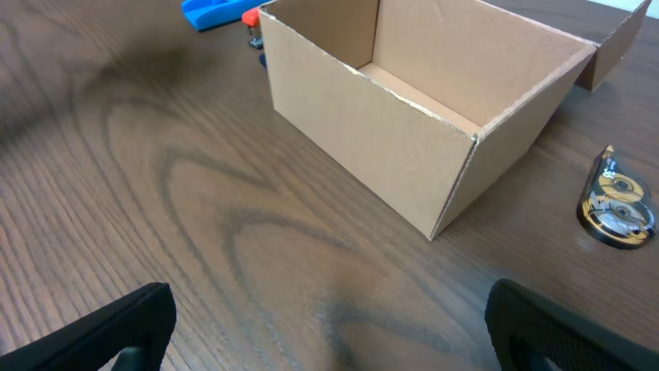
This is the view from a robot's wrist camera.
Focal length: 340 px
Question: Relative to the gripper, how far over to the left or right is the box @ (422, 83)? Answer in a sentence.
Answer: To be in line with the box @ (422, 83), the fingertips should slide 9 cm right.

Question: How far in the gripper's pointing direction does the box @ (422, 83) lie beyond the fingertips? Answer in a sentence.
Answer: The gripper's remaining advance to be level with the box @ (422, 83) is 26 cm.

